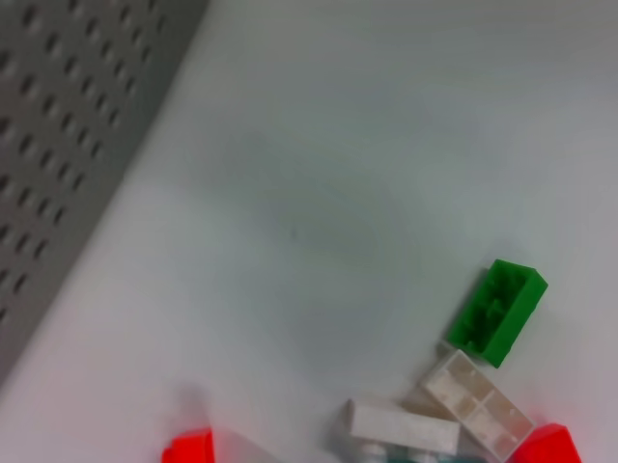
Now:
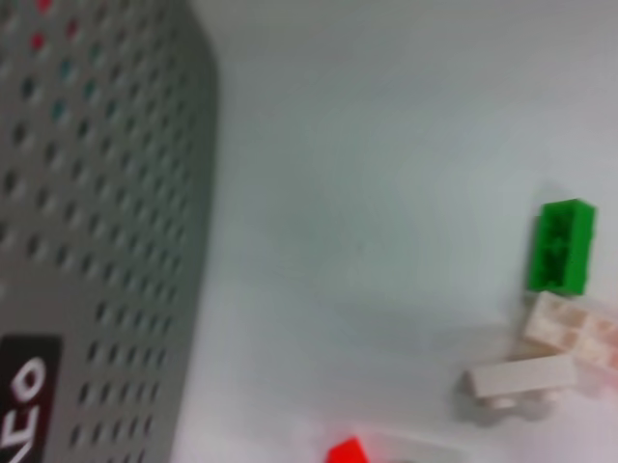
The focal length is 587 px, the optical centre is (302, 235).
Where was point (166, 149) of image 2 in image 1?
[106, 45]
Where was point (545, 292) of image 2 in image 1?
[460, 351]
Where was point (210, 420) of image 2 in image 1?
[63, 358]
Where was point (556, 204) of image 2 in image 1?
[510, 264]
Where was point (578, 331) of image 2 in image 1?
[477, 402]
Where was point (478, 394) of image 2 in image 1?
[352, 432]
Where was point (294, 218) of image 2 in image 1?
[234, 175]
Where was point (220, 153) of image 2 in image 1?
[180, 72]
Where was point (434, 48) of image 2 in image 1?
[451, 49]
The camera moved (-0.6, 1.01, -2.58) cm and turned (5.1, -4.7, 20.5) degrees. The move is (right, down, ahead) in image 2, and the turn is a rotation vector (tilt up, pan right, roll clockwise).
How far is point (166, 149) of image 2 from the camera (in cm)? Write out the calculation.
Match in image 1: (106, 45)
Lens distortion: small
Without the rotation = (106, 45) rotated by (-5.1, 4.7, -20.5) degrees = (118, 172)
Disparity in x = 118 - 166 = -48 px
Pixels from centre = 118 - 302 = -184 px
Depth = (focal length × move right - pixels from centre × move ahead) / disparity = (587 × (-0.6) - (-184) × (-2.58)) / (-48) = (-352.2 - 474.72) / (-48) = -826.92 / (-48) = 17.2 cm
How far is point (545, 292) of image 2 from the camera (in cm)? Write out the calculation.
Match in image 1: (460, 351)
Lens distortion: small
Without the rotation = (460, 351) rotated by (-5.1, 4.7, -20.5) degrees = (557, 334)
Disparity in y = 334 - 292 = 42 px
Pixels from centre = 334 - 235 = 99 px
Depth = (focal length × move down - pixels from centre × move ahead) / disparity = (587 × 1.01 - 99 × (-2.58)) / 42 = (592.87 - (-255.42)) / 42 = 848.29 / 42 = 20.2 cm
